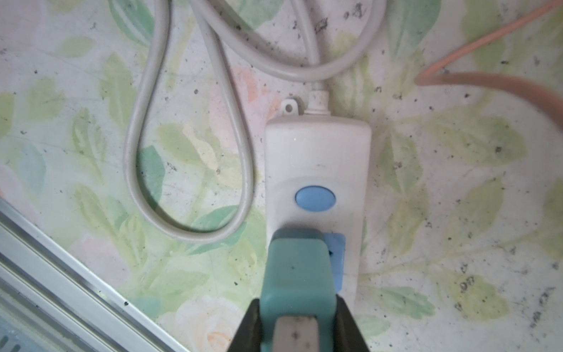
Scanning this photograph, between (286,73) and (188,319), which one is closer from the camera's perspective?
(286,73)

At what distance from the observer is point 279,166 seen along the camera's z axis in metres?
0.114

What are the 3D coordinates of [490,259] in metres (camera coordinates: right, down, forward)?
(0.135, 0.050, 0.144)

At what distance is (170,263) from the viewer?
6.86 inches

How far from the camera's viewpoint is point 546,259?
0.140m

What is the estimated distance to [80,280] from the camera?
7.43 inches

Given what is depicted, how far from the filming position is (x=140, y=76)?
143mm

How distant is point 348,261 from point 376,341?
9.0 cm

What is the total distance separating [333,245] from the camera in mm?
120

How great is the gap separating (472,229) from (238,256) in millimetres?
151

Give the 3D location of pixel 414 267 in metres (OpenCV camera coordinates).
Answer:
(0.088, 0.056, 0.152)

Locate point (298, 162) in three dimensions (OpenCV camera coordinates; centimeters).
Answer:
(0.9, -0.6, 11.2)

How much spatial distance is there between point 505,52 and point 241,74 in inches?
5.50

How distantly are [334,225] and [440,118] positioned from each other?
0.270 feet

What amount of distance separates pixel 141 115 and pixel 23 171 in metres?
0.094

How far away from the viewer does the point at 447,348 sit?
166 mm

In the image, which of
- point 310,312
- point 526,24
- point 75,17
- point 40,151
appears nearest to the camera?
point 310,312

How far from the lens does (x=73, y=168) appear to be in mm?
163

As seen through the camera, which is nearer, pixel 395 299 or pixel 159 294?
pixel 395 299

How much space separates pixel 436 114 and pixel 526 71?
0.156ft

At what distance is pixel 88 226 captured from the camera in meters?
0.174

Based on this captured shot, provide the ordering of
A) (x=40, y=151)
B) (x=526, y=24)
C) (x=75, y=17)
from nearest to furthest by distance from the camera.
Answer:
(x=526, y=24), (x=75, y=17), (x=40, y=151)
